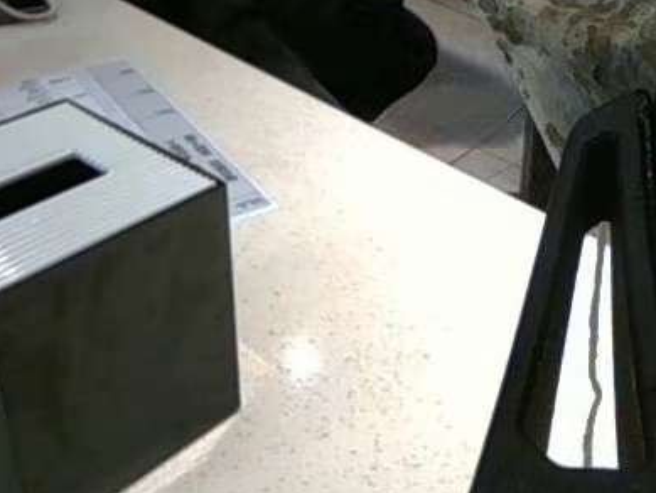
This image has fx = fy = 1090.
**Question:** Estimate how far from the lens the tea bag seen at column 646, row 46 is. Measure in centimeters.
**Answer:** Maybe 12.4 centimeters.

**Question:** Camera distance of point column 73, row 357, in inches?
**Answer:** 21.3 inches from the camera.

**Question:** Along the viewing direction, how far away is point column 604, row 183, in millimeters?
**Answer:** Roughly 115 millimeters from the viewpoint.

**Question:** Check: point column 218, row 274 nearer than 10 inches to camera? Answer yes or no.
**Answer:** no

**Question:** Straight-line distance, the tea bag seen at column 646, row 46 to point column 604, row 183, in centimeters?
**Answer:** About 2.1 centimeters apart.

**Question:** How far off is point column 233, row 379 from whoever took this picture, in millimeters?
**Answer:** About 640 millimeters.

